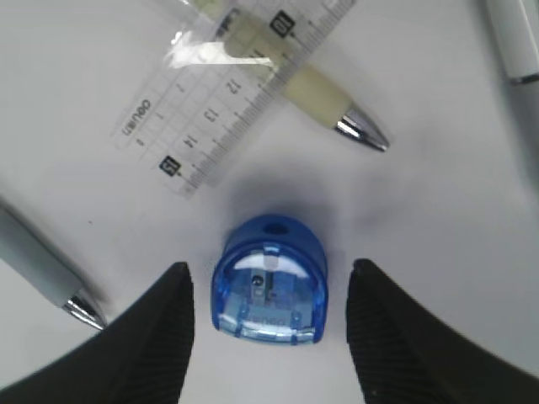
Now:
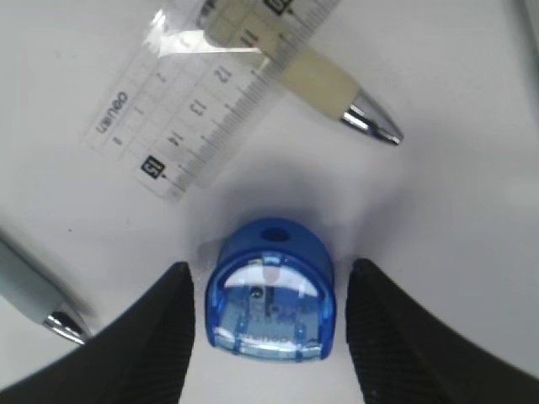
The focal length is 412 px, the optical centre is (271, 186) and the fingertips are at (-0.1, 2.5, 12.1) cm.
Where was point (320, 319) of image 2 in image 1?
[313, 305]
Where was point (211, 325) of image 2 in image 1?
[216, 310]
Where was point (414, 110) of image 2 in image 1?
[400, 120]
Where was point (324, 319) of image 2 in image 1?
[317, 305]
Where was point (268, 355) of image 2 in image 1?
[266, 338]
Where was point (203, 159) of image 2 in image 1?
[214, 160]
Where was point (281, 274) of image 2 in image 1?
[280, 263]
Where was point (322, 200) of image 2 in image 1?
[319, 199]
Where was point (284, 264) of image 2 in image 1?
[282, 253]
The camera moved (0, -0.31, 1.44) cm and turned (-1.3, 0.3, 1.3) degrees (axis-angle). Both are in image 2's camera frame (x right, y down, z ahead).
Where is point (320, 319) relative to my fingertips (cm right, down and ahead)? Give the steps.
Same point in image 1: (313, 305)
Lens distortion: small
Corrected for the turn = (313, 305) rotated by (1.3, -0.3, -1.3) degrees = (313, 294)
Parallax in y = 294 − 319 = -25 px
Pixels from centre = 294 − 186 = 108 px
Depth = (focal length × move down − pixels from centre × move ahead) ÷ parallax = (412 × (-0.31) − 108 × 1.44) ÷ (-25) = (-127.72 − 155.52) ÷ (-25) = -283.24 ÷ (-25) = 11.3 cm
Right of the camera = (x − centre x) × depth ÷ focal length = (320 − 271) × 11.3 ÷ 412 = 1.3 cm
Down from the camera = (y − centre y) × depth ÷ focal length = (319 − 186) × 11.3 ÷ 412 = 3.6 cm
Offset = (right, down, depth) − fingertips = (1.3, 3.6, 11.3) − (-0.1, 2.5, 12.1) = (1.4, 1.1, -0.8) cm
If I closed now, would that point be between the fingertips? yes
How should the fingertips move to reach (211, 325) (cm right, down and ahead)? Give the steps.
Same point in image 1: (216, 310)
Lens distortion: small
Corrected for the turn = (216, 310) rotated by (1.3, -0.3, -1.3) degrees = (217, 301)
Parallax in y = 301 − 325 = -24 px
Pixels from centre = 301 − 186 = 115 px
Depth = (focal length × move down − pixels from centre × move ahead) ÷ parallax = (412 × (-0.31) − 115 × 1.44) ÷ (-24) = (-127.72 − 165.6) ÷ (-24) = -293.32 ÷ (-24) = 12.2 cm
Right of the camera = (x − centre x) × depth ÷ focal length = (211 − 271) × 12.2 ÷ 412 = -1.8 cm
Down from the camera = (y − centre y) × depth ÷ focal length = (325 − 186) × 12.2 ÷ 412 = 4.1 cm
Offset = (right, down, depth) − fingertips = (-1.8, 4.1, 12.2) − (-0.1, 2.5, 12.1) = (-1.7, 1.6, 0.1) cm
If I closed now, would that point be between the fingertips? maybe
